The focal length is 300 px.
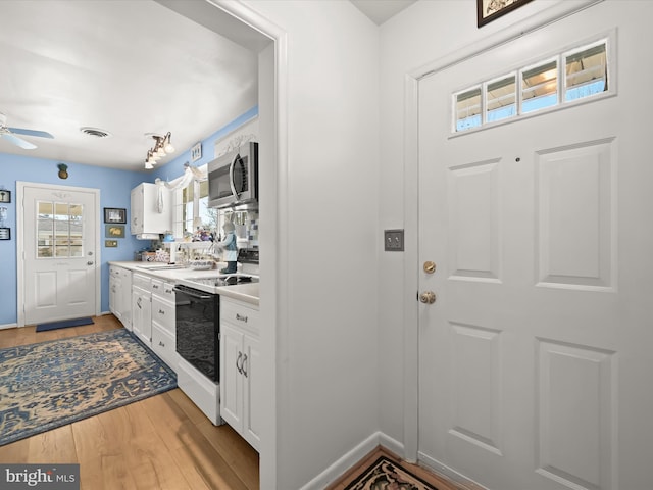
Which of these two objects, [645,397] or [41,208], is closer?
[645,397]

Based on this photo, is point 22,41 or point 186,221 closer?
point 22,41

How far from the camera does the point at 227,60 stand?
2145mm

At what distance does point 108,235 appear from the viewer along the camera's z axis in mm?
5074

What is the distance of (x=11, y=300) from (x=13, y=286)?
20cm

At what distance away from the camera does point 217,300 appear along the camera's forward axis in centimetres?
183

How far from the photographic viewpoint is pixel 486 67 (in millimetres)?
1348

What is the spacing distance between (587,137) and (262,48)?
4.40ft

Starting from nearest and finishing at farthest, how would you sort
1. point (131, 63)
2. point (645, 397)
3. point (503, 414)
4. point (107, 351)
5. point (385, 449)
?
point (645, 397) → point (503, 414) → point (385, 449) → point (131, 63) → point (107, 351)

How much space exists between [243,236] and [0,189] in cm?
406

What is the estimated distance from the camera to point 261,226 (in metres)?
1.34

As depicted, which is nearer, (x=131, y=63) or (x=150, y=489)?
(x=150, y=489)

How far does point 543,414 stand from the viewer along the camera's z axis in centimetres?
122

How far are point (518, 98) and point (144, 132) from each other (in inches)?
146

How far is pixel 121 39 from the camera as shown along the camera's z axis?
6.27 feet

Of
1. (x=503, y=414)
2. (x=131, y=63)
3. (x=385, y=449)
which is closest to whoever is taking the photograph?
(x=503, y=414)

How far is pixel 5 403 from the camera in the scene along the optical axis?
2229 millimetres

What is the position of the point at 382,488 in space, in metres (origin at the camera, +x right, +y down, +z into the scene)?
(0.26, 1.16, 1.42)

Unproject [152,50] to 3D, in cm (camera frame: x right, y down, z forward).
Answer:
(-118, -132, 203)

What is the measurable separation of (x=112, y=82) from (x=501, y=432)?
3.46m

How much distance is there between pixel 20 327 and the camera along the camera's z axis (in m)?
4.31

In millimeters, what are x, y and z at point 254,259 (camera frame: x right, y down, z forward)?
(-649, 133, 2688)

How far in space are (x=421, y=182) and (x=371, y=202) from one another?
0.94 feet
